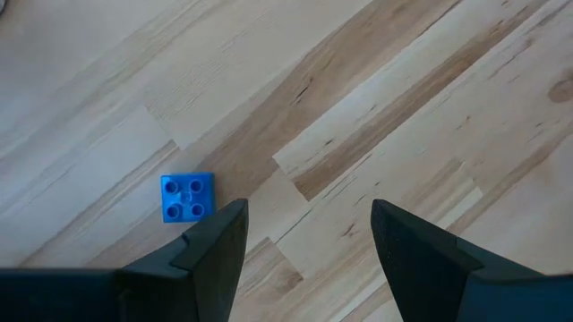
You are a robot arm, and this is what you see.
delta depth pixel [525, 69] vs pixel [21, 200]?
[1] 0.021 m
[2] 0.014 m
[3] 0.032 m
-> [3]
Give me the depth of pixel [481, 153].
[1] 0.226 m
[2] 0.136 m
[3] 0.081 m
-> [1]
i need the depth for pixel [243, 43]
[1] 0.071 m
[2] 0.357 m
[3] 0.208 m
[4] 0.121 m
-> [3]
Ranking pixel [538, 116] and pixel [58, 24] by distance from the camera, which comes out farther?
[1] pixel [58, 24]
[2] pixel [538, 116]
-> [2]
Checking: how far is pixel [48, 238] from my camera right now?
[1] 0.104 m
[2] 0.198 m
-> [2]
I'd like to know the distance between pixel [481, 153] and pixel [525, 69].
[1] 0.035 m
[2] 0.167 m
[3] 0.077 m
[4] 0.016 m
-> [3]
